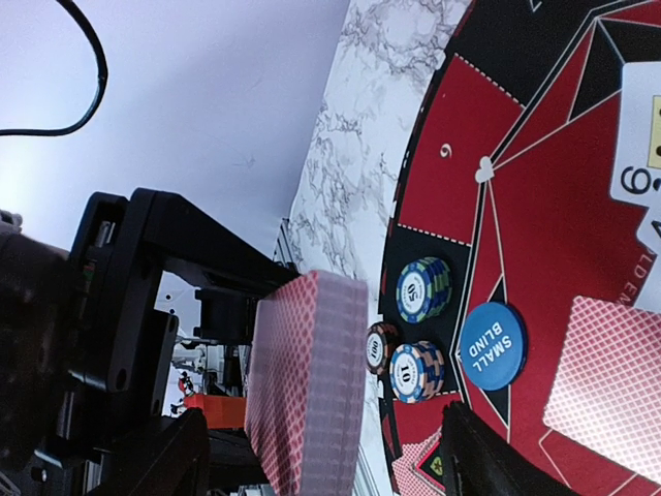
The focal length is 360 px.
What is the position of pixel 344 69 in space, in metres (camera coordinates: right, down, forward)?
(0.030, -0.237, 0.442)

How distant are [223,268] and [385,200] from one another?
0.220 meters

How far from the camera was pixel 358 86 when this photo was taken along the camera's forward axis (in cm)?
39.1

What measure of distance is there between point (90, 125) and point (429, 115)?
534 mm

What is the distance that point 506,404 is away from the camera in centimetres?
15.7

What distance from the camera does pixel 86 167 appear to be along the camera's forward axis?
1.742ft

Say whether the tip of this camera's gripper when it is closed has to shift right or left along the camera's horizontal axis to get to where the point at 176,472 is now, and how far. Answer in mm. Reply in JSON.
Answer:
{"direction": "left", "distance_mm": 36}

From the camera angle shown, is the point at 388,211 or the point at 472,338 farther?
the point at 388,211

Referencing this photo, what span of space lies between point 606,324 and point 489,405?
0.082 meters

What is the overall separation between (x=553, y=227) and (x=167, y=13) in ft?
1.794

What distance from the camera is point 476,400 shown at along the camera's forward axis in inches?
7.01

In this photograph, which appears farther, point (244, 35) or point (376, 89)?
point (244, 35)

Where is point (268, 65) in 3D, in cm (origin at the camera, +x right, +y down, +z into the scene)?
(-8.3, -27.8, 50.1)

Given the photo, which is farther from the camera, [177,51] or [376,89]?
[177,51]

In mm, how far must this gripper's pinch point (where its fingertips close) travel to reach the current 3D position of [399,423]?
181

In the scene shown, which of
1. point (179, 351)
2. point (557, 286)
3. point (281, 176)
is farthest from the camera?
point (179, 351)

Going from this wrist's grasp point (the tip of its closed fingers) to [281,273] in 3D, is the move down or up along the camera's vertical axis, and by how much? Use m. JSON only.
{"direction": "up", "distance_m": 0.042}

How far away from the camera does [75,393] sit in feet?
0.307

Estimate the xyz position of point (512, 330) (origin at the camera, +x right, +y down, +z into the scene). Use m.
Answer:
(0.096, 0.043, 0.159)

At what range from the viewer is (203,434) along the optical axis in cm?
8.9

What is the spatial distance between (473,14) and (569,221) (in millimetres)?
167

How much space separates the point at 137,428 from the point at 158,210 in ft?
0.278

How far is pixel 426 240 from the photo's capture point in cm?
24.6

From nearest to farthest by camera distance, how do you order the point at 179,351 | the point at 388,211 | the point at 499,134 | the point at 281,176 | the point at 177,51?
the point at 499,134 → the point at 388,211 → the point at 177,51 → the point at 281,176 → the point at 179,351

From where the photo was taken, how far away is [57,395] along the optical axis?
0.089 metres

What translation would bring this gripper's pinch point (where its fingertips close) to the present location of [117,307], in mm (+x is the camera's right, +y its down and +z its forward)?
(-66, -32, 5)

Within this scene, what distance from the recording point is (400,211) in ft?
0.928
